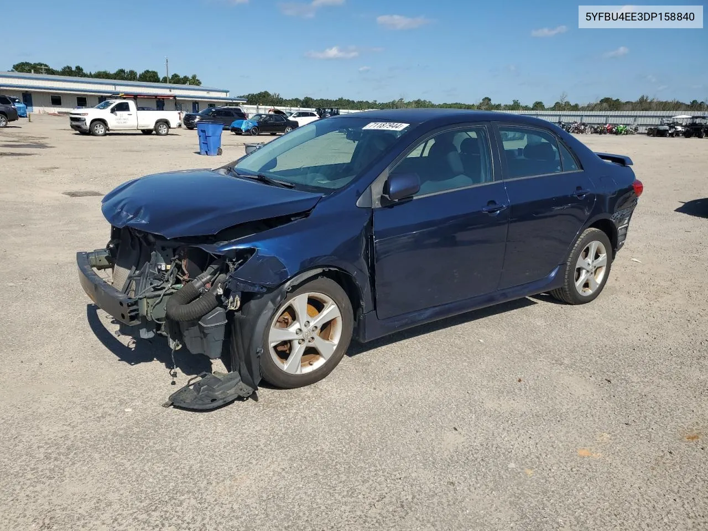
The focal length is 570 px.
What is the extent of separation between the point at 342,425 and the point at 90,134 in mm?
31203

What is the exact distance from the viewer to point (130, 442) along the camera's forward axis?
3.13 m

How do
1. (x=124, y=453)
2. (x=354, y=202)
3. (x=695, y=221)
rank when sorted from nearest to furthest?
(x=124, y=453) → (x=354, y=202) → (x=695, y=221)

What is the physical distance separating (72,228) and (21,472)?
6022 mm

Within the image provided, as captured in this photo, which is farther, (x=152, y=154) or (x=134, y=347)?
(x=152, y=154)

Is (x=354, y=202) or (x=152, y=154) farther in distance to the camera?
(x=152, y=154)

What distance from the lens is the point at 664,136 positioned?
4831 centimetres

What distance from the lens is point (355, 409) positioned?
3.56 m

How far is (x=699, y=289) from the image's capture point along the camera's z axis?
6.21m

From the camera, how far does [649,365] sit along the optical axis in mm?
4340

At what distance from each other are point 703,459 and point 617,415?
0.54 m

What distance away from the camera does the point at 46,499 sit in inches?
104

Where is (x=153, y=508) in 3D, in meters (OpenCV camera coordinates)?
(-0.92, 1.12, 2.63)

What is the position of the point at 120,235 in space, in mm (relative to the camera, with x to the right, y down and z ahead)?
(-1728, -219, 4223)

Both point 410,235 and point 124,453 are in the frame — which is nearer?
point 124,453

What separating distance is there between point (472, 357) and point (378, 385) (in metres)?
0.89

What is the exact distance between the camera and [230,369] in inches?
146

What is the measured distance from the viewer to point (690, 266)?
709 cm

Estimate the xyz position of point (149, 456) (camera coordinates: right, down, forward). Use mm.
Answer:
(-1082, 1009, 3016)

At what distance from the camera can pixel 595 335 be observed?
4871 mm

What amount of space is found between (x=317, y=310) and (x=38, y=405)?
5.88 ft

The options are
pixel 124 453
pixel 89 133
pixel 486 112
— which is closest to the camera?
pixel 124 453

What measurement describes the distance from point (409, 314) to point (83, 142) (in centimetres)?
2452
